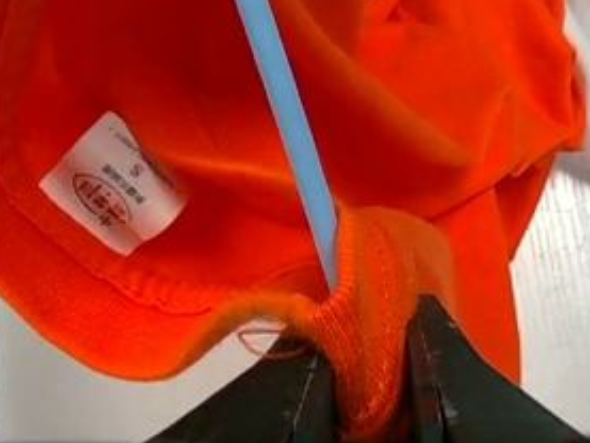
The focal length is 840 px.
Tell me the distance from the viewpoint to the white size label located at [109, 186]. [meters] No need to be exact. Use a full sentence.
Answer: The distance from the camera to the white size label located at [109, 186] is 0.17m.
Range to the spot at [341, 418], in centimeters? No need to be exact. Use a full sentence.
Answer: Relative to the camera, the spot at [341, 418] sits at a depth of 11cm.
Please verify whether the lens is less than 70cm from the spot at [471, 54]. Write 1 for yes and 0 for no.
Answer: 1
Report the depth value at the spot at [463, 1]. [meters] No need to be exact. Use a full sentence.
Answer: In this image, the depth of the spot at [463, 1] is roughly 0.39m.
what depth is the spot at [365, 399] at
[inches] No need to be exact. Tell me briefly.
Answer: The camera is separated from the spot at [365, 399] by 4in.
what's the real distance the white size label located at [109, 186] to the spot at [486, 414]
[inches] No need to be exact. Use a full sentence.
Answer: The real-world distance between the white size label located at [109, 186] and the spot at [486, 414] is approximately 4in.
